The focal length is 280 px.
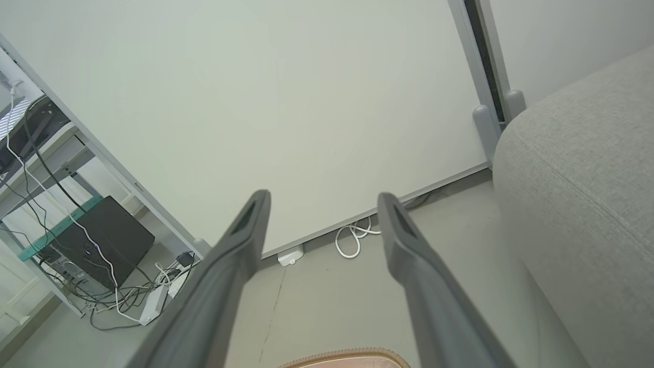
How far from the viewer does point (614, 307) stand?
0.681 feet

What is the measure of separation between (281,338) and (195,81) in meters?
0.706

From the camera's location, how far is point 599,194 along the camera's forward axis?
233 mm

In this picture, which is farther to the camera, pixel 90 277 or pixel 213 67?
pixel 90 277

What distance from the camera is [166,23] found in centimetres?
60.1

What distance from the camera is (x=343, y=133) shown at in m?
0.717

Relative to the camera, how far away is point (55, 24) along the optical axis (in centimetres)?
60.8

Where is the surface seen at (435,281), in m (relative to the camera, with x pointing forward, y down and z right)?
(0.068, 0.025, 0.027)

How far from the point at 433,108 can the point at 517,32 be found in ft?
0.755

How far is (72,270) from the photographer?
1.421 metres

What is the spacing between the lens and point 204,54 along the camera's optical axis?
0.632 metres

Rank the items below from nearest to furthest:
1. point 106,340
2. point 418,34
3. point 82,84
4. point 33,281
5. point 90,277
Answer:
point 418,34 → point 82,84 → point 106,340 → point 90,277 → point 33,281

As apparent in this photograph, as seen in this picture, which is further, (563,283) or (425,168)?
(425,168)

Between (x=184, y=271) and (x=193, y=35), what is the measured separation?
1.110 meters

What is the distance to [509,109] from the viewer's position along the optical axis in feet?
2.158

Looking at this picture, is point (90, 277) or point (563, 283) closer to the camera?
point (563, 283)

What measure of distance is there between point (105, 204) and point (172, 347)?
2.358 meters

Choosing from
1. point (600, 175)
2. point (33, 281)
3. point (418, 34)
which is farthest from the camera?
point (33, 281)

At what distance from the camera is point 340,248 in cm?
89.6

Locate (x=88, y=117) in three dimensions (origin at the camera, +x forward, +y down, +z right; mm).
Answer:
(729, -185, -658)

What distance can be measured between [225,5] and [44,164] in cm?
91.5

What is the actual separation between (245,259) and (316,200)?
0.752 metres

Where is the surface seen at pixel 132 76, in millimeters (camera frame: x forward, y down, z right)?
(667, -269, -488)
